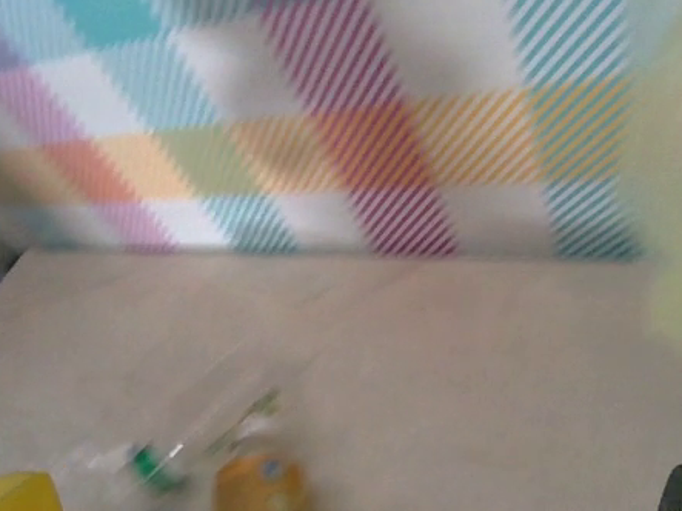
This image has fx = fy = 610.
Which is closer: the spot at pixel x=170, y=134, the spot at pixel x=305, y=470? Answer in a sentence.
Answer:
The spot at pixel x=305, y=470 is nearer.
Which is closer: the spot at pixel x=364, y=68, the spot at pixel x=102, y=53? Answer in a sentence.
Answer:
The spot at pixel x=364, y=68 is nearer.
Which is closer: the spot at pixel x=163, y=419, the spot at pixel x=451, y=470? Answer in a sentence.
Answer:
The spot at pixel x=451, y=470 is nearer.
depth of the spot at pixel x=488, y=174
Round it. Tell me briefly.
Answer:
48 centimeters or so.
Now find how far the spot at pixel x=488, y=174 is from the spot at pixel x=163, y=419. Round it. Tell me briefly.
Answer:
Looks like 36 centimeters.
